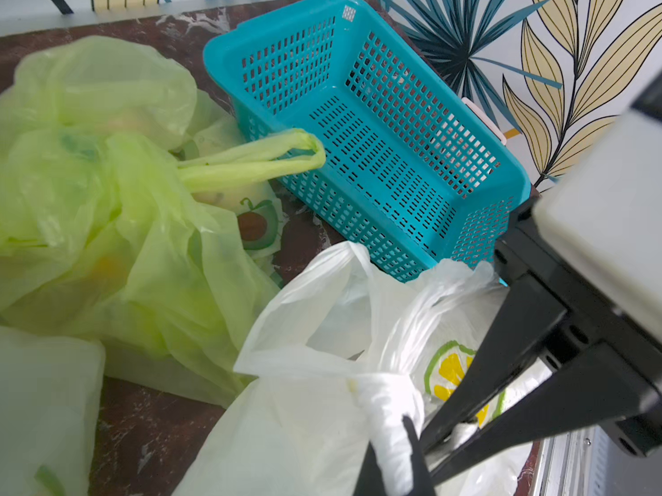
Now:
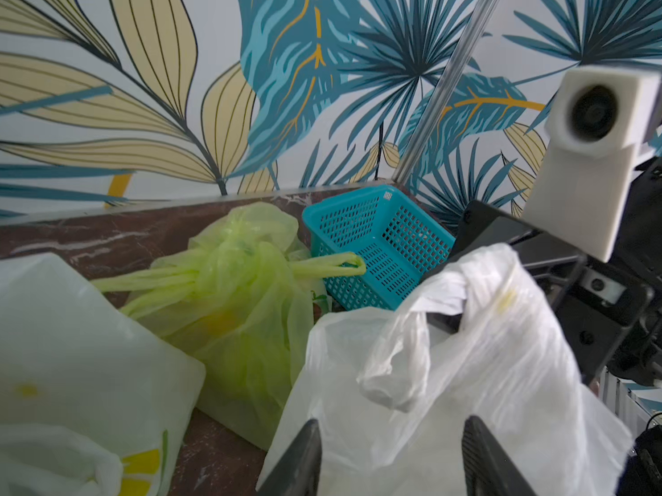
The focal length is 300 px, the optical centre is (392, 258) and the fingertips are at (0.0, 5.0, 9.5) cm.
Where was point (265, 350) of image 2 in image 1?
[180, 314]
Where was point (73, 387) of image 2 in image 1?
out of view
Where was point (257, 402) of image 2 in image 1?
[194, 366]
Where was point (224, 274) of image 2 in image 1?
[53, 208]
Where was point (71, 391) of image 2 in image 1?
out of view
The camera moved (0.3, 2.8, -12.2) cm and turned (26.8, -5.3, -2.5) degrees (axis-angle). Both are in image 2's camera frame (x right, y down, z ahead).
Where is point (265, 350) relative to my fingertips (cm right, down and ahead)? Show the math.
Same point in image 1: (180, 314)
Lens distortion: small
Corrected for the turn = (180, 314) rotated by (-26.8, 5.3, 2.5) degrees = (174, 465)
Disparity in y = 465 - 350 = 115 px
Pixels from centre = 465 - 258 = 207 px
Depth = (focal length · move down - pixels from centre · move ahead) / disparity = (300 · 2.8 - 207 · (-12.2)) / 115 = (840 - (-2525.4)) / 115 = 3365.4 / 115 = 29.3 cm
Right of the camera ≈ -12.5 cm
Down from the camera ≈ 8.4 cm
Offset = (right, down, depth) - fingertips = (-12.5, 8.4, 29.3) - (0.0, 5.0, 9.5) = (-12.5, 3.4, 19.8) cm
Between the fingers? no
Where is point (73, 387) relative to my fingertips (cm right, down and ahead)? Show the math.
Same point in image 1: out of view, so can't triangulate
Depth ≈ 20.2 cm
Right of the camera ≈ -21.6 cm
Down from the camera ≈ 8.1 cm
Offset = (right, down, depth) - fingertips = (-21.6, 8.1, 20.2) - (0.0, 5.0, 9.5) = (-21.6, 3.1, 10.7) cm
Between the fingers? no
